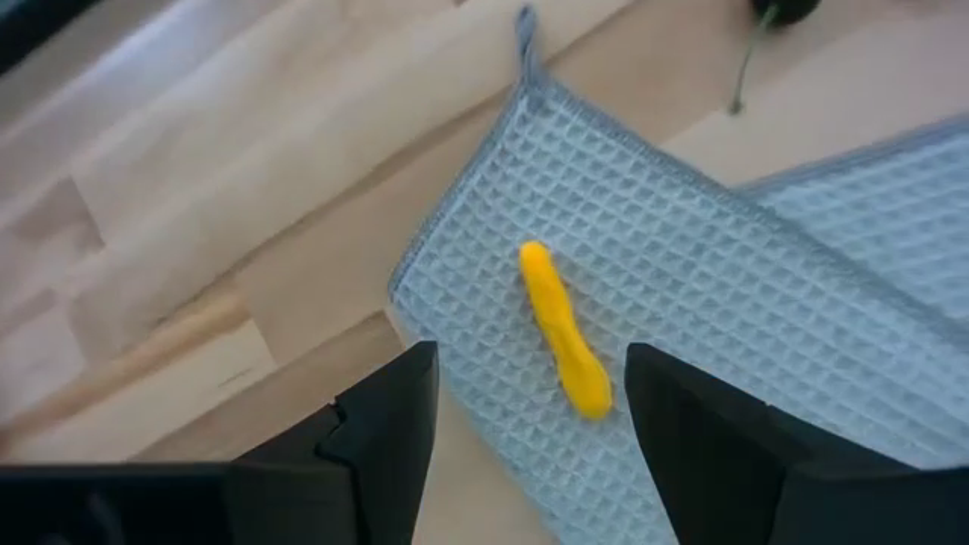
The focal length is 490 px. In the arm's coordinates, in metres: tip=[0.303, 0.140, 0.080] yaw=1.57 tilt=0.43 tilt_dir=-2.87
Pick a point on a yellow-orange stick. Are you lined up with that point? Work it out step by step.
Yellow-orange stick: pixel (563, 329)
Spot straight below the gripper: (542, 335)
Error right in the image ≈ 0.010 m
Error up in the image ≈ 0.003 m
Image right, in the arm's axes = (cos(yaw), sin(yaw)) = (cos(1.57), sin(1.57)) = (0.001, 1.000)
Image up, in the arm's axes = (-sin(yaw), cos(yaw)) = (-1.000, 0.001)
Move = error right · image right + error up · image up = 0.010 · (0.001, 1.000) + 0.003 · (-1.000, 0.001) = (-0.003, 0.010) m
Target = tip + move = (0.303, 0.140) + (-0.003, 0.010) = (0.300, 0.150) m
Distance to move = √((-0.003)² + 0.010²) = 0.010 m
Lined up (within 0.02 m)? 0.010 < 0.02, so yes
